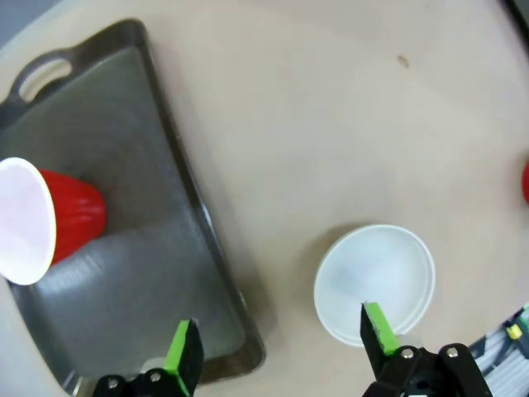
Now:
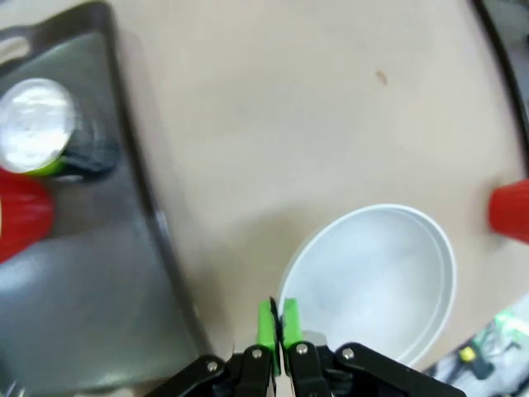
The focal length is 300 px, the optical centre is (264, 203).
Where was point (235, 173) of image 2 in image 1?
[273, 164]
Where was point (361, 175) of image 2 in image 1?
[393, 159]
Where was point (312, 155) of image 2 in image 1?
[344, 143]
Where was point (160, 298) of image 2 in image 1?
[209, 284]
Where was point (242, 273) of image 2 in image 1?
[285, 258]
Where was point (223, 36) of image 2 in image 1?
[249, 39]
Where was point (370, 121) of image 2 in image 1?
[398, 105]
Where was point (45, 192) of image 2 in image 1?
[98, 194]
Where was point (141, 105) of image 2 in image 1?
[181, 110]
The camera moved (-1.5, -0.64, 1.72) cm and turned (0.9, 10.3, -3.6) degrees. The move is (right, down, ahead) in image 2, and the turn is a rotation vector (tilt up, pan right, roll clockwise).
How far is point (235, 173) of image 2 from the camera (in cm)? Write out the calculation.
In image 1: (273, 164)
Lens distortion: small
With the camera's turn undone = (273, 164) rotated by (-0.9, -10.3, 3.6) degrees = (221, 167)
Parallax in x = 221 − 235 = -14 px
Pixels from centre = 221 − 264 = -43 px
Depth = (focal length × move right − pixels from centre × move ahead) ÷ parallax = (300 × (-1.5) − (-43) × 1.72) ÷ (-14) = (-450 − (-73.96)) ÷ (-14) = -376.04 ÷ (-14) = 26.9 cm
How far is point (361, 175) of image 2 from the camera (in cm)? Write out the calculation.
In image 1: (393, 159)
Lens distortion: too large to triangulate
Depth ≈ 28.2 cm
